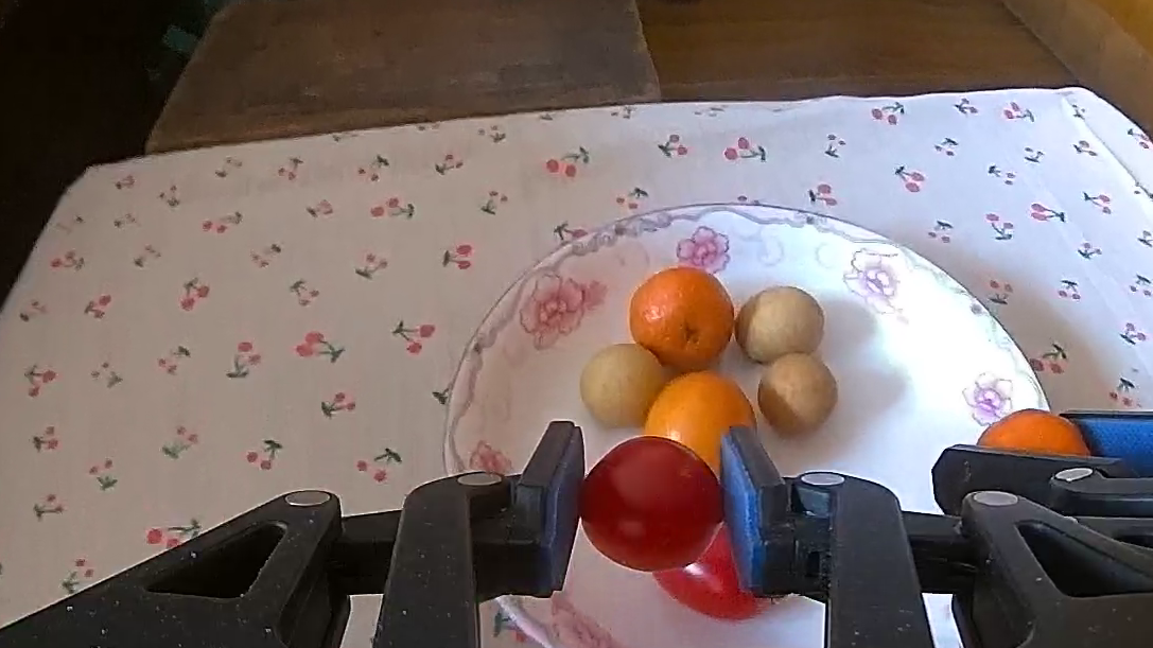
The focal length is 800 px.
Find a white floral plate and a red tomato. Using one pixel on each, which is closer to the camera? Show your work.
White floral plate: pixel (923, 365), depth ≈ 26.6 cm
Red tomato: pixel (651, 504), depth ≈ 13.5 cm
Comparison: 13.5 < 26.6
Closer: red tomato
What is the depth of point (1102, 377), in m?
0.28
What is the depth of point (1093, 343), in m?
0.29
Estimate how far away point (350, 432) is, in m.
0.25
